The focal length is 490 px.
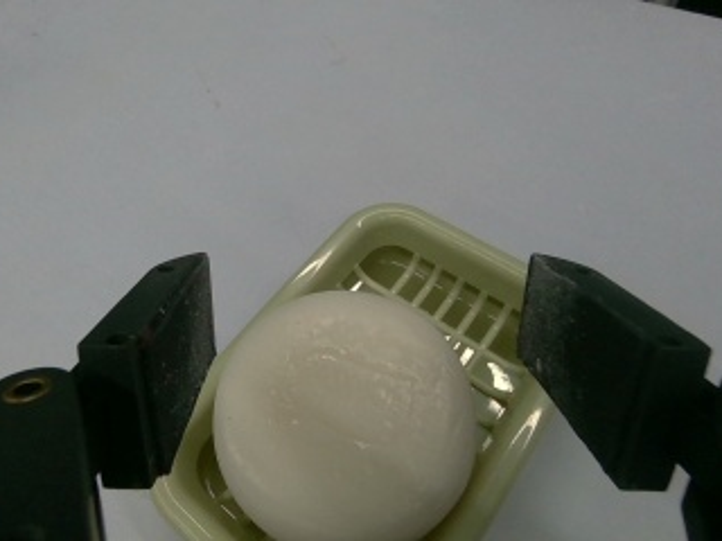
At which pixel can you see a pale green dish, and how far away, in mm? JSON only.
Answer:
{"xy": [414, 246], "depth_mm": 174}

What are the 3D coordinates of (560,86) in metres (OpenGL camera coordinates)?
(0.098, 0.091, -0.248)

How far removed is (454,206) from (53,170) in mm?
199

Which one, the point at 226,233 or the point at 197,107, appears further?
the point at 197,107

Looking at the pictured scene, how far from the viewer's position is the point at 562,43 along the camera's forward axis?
0.27 m

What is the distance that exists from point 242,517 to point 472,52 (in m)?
0.25

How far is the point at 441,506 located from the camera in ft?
0.36

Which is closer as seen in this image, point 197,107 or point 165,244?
point 165,244

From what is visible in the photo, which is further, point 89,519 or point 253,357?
point 253,357

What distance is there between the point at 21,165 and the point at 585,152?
0.28 m

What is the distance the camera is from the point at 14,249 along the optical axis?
0.21 m

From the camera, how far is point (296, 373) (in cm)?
12.0

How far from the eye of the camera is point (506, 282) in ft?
0.52

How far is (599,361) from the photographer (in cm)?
8.1

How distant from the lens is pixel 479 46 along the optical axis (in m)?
0.27

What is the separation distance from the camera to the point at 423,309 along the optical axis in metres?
0.17

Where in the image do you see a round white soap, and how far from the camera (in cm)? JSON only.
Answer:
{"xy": [346, 411], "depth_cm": 11.5}

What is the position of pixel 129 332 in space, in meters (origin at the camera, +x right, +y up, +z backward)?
(-0.033, -0.009, -0.068)

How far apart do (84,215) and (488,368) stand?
18.9 cm
